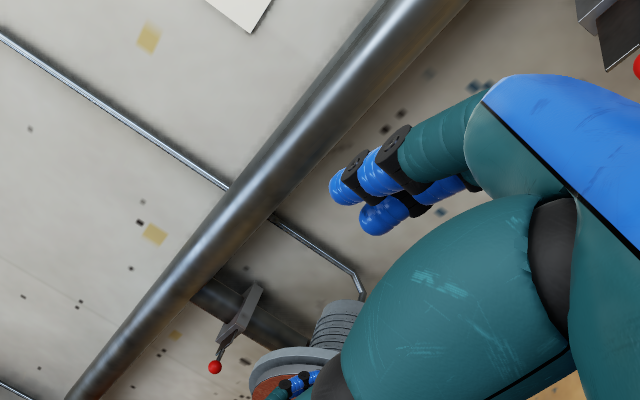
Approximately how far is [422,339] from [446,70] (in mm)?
914

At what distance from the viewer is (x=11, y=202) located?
1.533 metres

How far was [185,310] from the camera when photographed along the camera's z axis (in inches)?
64.87

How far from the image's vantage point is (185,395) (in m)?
2.009

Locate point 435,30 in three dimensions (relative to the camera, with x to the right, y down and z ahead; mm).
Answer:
(162, -237, 800)

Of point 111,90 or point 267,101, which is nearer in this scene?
point 267,101

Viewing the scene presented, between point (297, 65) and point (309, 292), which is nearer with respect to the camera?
point (297, 65)

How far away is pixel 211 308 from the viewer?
140.6 centimetres

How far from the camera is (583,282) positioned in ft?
0.235

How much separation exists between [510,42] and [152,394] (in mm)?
1770

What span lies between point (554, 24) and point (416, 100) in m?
0.249

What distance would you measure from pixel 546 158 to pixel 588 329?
0.107 ft

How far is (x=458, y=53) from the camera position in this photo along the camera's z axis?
924 mm

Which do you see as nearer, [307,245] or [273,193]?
[273,193]

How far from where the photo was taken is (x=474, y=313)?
0.083 m

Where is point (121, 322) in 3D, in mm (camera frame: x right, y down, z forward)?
(-623, 384, 1794)

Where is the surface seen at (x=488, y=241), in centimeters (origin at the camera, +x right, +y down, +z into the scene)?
(2.5, 0.6, 8.4)

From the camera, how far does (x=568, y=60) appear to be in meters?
0.883

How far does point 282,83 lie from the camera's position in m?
1.053

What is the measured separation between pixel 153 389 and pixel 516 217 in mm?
2168

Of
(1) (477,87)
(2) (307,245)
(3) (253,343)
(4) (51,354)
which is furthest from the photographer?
(4) (51,354)

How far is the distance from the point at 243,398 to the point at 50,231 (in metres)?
0.823

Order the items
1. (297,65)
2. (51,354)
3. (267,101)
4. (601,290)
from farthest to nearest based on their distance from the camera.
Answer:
(51,354) → (267,101) → (297,65) → (601,290)
